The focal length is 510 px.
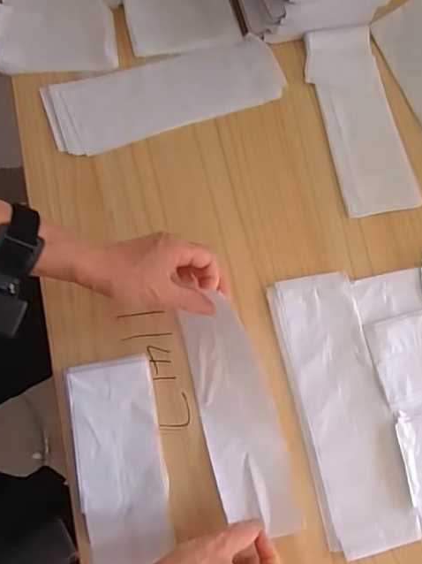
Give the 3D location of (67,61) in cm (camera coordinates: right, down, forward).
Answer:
(-16.2, -25.0, 57.6)

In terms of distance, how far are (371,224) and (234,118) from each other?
192mm

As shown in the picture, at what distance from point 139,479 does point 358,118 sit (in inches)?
17.42

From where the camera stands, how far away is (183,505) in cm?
48.8

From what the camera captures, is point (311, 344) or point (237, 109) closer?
point (311, 344)

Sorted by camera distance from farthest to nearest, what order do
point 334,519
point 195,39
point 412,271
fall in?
point 195,39
point 412,271
point 334,519

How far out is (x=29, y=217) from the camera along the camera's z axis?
0.40m

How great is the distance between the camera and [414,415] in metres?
0.50

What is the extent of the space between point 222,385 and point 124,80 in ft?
1.16

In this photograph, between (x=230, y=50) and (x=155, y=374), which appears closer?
(x=155, y=374)

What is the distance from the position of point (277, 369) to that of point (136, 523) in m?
0.19

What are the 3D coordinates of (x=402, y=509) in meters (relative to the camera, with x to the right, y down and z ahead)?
(0.178, 0.211, 0.478)

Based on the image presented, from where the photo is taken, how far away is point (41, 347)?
60.9 cm

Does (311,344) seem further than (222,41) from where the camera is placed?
No

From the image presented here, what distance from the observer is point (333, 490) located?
48.4cm

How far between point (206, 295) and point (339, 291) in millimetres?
152

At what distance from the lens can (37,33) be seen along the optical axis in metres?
0.57

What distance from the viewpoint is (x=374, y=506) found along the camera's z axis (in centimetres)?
47.9

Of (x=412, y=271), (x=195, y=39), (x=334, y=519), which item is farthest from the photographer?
(x=195, y=39)

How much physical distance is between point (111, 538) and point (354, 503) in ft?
0.74

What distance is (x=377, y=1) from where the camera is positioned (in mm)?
562

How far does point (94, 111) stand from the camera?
1.847 ft

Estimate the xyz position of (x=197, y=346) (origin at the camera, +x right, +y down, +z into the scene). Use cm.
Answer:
(-1.3, 6.2, 49.4)
